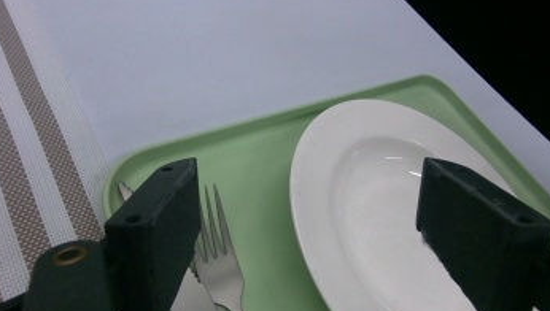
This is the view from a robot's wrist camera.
what is distance between the silver fork at <226, 272> and pixel <242, 95>
Measure in centimeters.
Answer: 14.3 cm
what is distance between pixel <328, 272> and pixel <533, 297>
Measure in centimeters.
Answer: 11.9 cm
what is distance between pixel <240, 161> and pixel <312, 59>
Measure in centimeters.
Answer: 16.1 cm
what is distance between pixel <18, 248> and pixel <396, 259>
Measure in centimeters.
Answer: 22.0 cm
Is it the case that pixel <240, 161> is closer to the camera than pixel <18, 248>? (yes/no)
Answer: no
The silver fork at <226, 272> — depth? Measure in centimeters.
Answer: 19.2 cm
